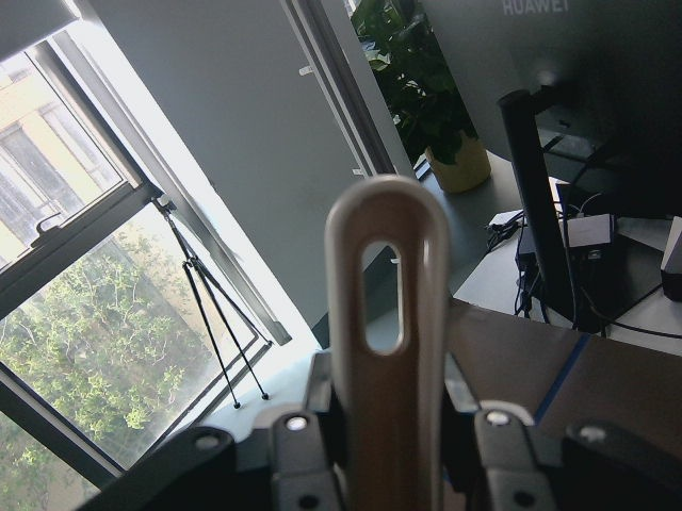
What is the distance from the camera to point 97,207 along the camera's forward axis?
1.658 metres

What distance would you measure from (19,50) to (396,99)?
1377 millimetres

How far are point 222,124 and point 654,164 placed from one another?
1.280 meters

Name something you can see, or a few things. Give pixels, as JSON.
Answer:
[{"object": "handle", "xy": [389, 320]}]

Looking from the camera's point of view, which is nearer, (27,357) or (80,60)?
(80,60)

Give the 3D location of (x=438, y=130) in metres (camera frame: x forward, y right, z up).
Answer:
(2.158, 0.385, 0.538)

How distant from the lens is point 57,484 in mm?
1872

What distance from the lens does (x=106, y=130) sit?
158.1 centimetres

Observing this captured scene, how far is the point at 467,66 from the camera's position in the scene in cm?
74.4

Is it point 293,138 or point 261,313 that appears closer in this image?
point 293,138

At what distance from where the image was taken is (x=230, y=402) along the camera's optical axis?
2094 millimetres

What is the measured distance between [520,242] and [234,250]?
4.342ft

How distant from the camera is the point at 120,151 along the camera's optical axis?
5.316 feet

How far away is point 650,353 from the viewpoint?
1.789 feet

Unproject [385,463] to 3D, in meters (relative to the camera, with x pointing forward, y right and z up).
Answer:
(0.132, 0.009, -0.055)

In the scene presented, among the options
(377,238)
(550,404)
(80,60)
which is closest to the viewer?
(377,238)

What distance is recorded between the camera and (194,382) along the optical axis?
2142mm

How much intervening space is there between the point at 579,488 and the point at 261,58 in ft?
5.456
